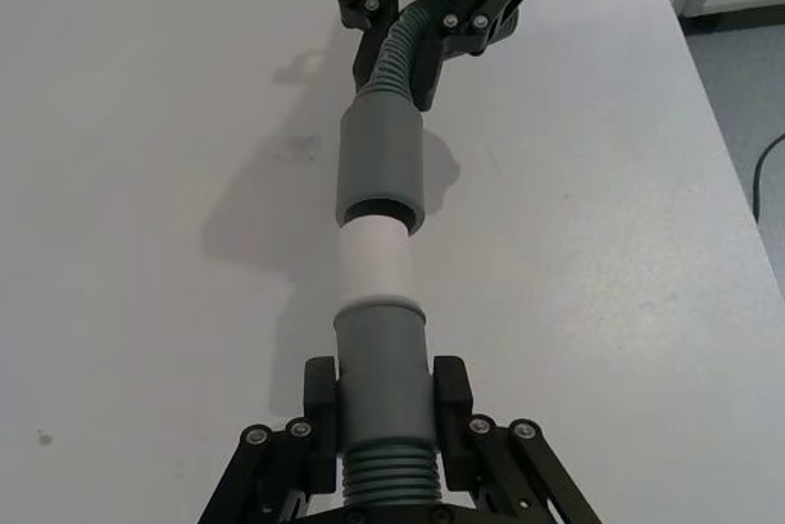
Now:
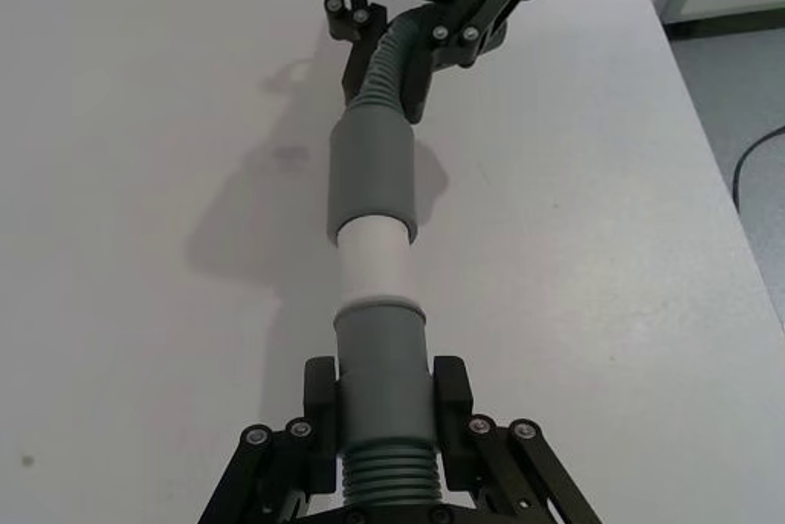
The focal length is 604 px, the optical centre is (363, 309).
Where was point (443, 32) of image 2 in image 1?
[453, 20]
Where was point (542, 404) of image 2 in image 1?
[547, 396]
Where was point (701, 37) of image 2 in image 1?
[724, 30]
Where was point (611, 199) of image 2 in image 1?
[622, 191]
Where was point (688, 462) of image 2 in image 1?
[693, 453]
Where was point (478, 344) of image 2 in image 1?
[483, 335]
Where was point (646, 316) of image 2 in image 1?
[655, 309]
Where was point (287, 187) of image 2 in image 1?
[299, 176]
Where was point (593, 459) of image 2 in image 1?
[598, 449]
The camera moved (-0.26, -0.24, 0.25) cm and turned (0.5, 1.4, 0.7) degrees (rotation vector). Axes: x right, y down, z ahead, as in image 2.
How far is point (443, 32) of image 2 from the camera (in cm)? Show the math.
Match in image 1: (453, 20)
Lens distortion: small
Without the rotation = (453, 20) rotated by (-0.5, -1.4, -0.7) degrees = (434, 26)
Disparity in x = 434 - 443 = -9 px, too small to triangulate
Estimated depth ≈ 18.7 cm
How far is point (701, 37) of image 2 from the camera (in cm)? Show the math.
Match in image 1: (724, 30)
Lens distortion: small
Without the rotation = (724, 30) rotated by (-0.5, -1.4, -0.7) degrees = (700, 36)
Disparity in x = 700 - 701 = -1 px, too small to triangulate
Estimated depth ≈ 125.2 cm
